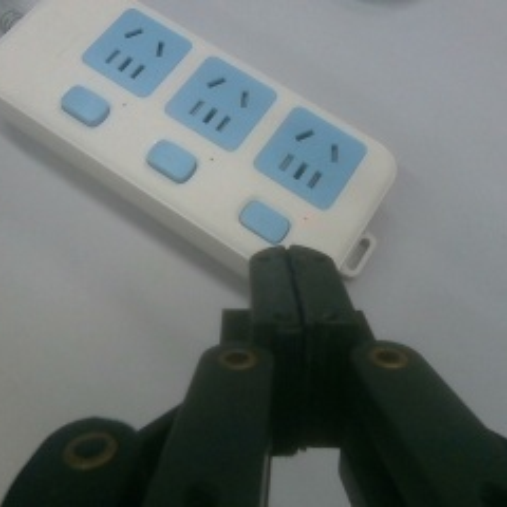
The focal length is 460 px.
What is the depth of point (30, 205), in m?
0.197
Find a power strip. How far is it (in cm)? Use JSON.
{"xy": [241, 165], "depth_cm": 17.5}
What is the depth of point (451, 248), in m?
0.202
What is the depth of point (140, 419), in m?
0.174
